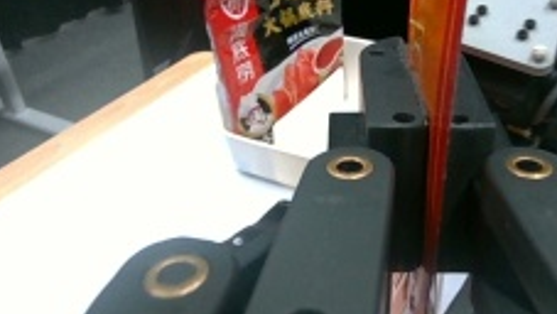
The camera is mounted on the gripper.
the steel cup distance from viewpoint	no steel cup visible
